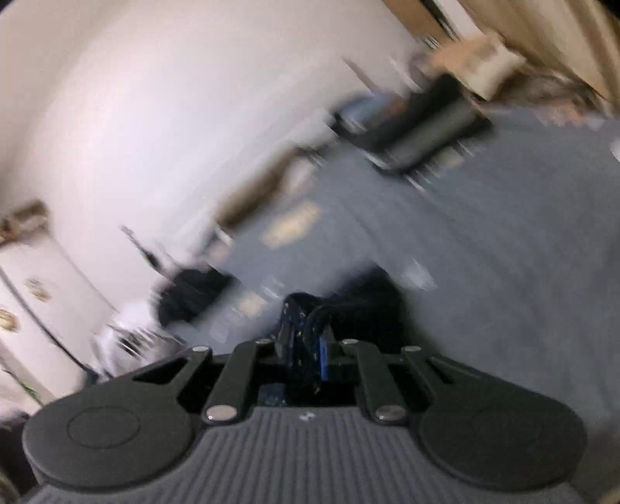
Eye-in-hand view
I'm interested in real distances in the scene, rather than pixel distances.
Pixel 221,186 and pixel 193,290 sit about 1.23 metres from each other.
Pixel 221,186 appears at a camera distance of 1.88 metres.
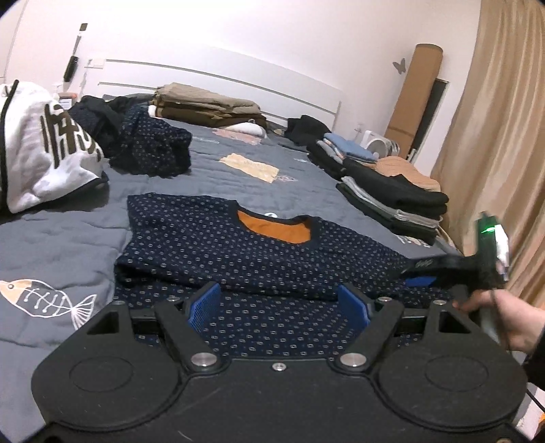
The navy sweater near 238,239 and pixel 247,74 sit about 1.50 metres from each other.
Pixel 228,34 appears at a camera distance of 1.33 metres.
